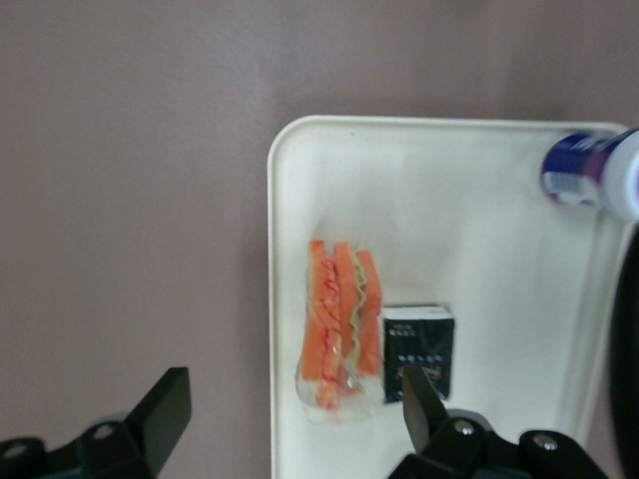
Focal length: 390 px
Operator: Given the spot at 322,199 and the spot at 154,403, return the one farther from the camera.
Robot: the spot at 322,199
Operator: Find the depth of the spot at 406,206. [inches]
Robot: approx. 11.0 inches
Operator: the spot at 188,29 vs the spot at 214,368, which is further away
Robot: the spot at 214,368
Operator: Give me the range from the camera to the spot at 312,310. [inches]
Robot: approx. 9.2 inches
